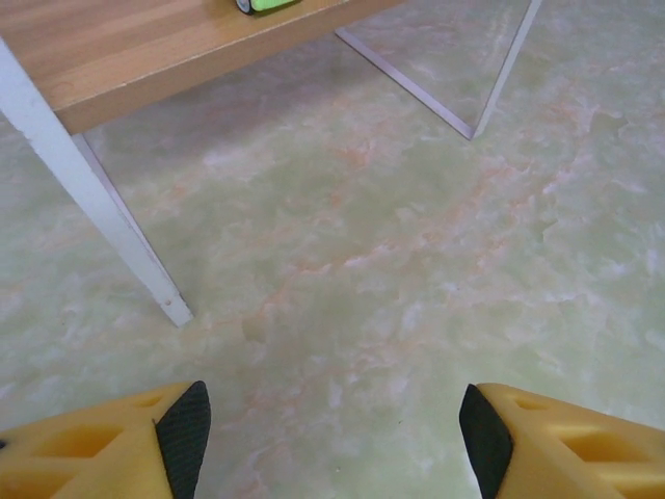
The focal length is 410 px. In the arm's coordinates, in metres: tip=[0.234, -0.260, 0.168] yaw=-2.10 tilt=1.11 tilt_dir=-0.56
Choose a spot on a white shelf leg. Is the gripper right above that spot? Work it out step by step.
White shelf leg: at (77, 168)
Where the gripper would land: (323, 460)
Gap right in the picture ≈ -0.093 m
Gap up in the picture ≈ 0.075 m
Picture right, in the arm's axes = (cos(yaw), sin(yaw)) = (cos(-2.10), sin(-2.10)) = (-0.505, -0.863)
Picture up, in the arm's axes = (-sin(yaw), cos(yaw)) = (0.863, -0.505)
Move = gap right × picture right + gap up × picture up = -0.093 × (-0.505, -0.863) + 0.075 × (0.863, -0.505) = (0.112, 0.042) m
New position = tip + move = (0.234, -0.260) + (0.112, 0.042) = (0.346, -0.218) m
Length of the move = √(0.112² + 0.042²) = 0.120 m
Lined up (within 0.02 m)? 0.120 ≥ 0.02, so no
